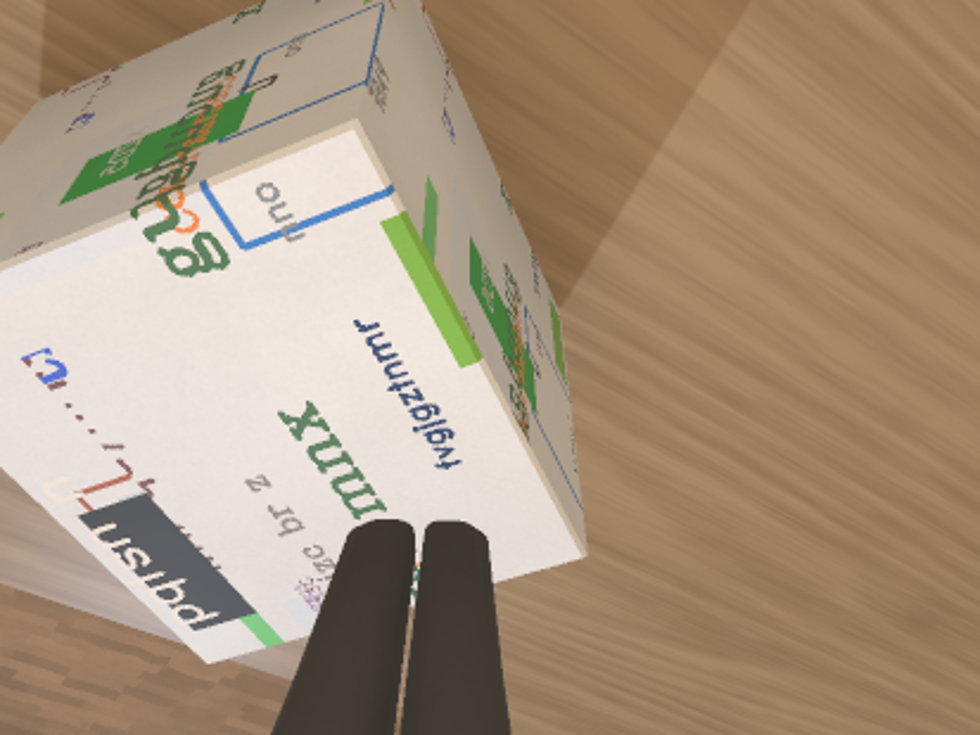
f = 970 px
* **closer to fingertips, the box located at x=252, y=314 vs the spot at pixel x=138, y=69:** The box located at x=252, y=314.
* **the spot at pixel x=84, y=155 left/right of gripper:** Left.
* **gripper advance to level with the spot at pixel x=84, y=155:** 3 inches.
